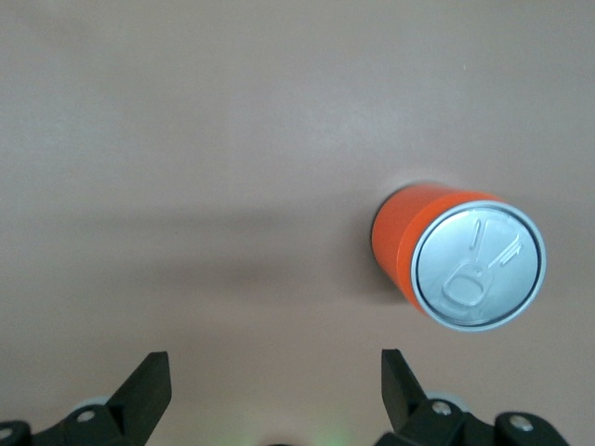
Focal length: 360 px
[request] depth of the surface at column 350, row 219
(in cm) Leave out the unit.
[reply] 62.9
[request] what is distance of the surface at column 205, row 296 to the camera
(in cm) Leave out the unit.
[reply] 65.8
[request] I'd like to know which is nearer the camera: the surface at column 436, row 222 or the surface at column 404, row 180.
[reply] surface at column 436, row 222
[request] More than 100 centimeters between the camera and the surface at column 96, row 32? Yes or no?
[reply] no
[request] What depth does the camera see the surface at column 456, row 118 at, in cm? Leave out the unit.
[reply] 59.6
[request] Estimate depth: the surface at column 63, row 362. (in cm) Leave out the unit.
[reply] 68.6
